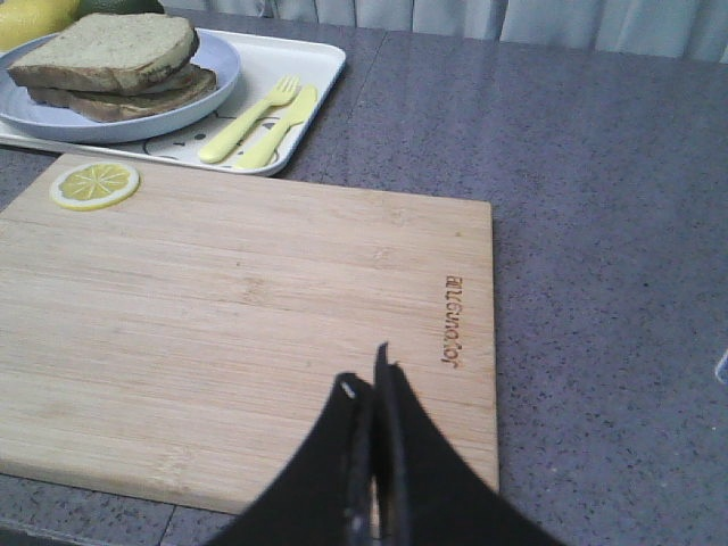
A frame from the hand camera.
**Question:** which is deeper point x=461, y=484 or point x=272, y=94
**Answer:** Point x=272, y=94

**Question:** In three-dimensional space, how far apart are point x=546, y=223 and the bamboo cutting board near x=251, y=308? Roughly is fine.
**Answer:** About 23 cm

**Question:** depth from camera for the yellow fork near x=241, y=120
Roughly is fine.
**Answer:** About 50 cm

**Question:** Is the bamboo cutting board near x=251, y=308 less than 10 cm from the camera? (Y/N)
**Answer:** N

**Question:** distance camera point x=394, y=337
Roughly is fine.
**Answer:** About 31 cm

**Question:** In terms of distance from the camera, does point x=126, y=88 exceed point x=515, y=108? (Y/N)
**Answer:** N

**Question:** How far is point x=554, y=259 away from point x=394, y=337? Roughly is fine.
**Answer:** About 15 cm

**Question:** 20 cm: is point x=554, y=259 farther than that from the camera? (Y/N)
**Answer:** Y

